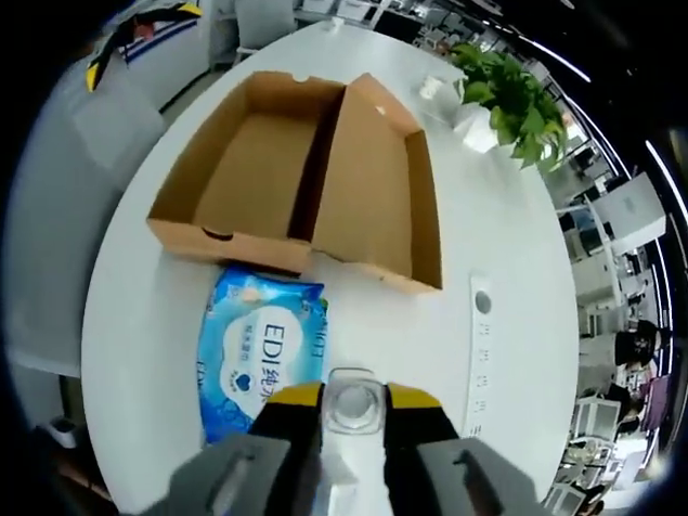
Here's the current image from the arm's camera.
Question: What's the depth to pixel 439,374 in cm? Number only.
Answer: 25.4

Question: In this picture, how far from the camera is pixel 402,100 in cm? Number only.
Answer: 48.1

Question: which is deeper pixel 256,315 or pixel 518,137
Answer: pixel 518,137

Question: Can you estimate how far pixel 439,374 is from pixel 267,240 in cm? Number only.
Answer: 26.3

